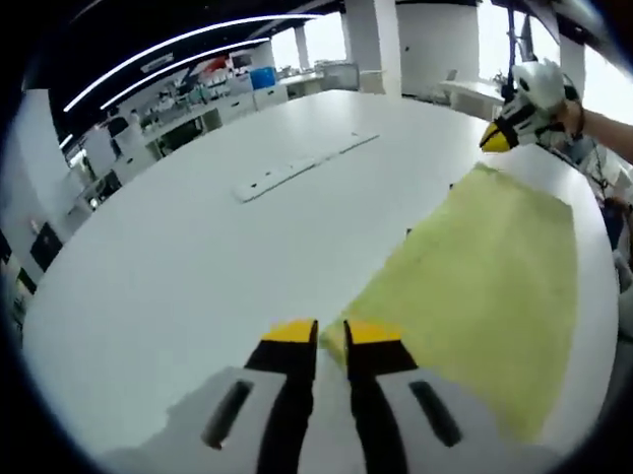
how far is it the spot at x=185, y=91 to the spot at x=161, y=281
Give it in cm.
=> 647.3
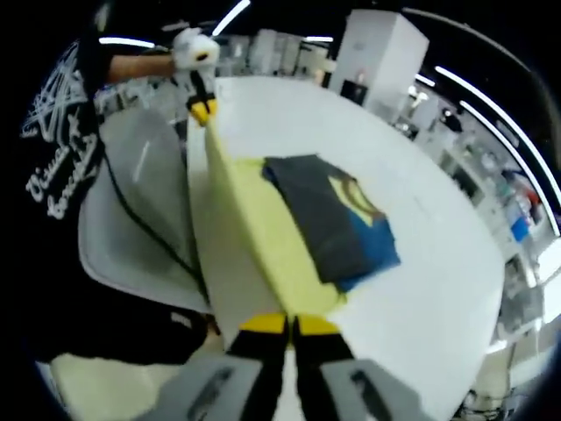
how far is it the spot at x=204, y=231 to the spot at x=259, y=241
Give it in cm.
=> 17.0
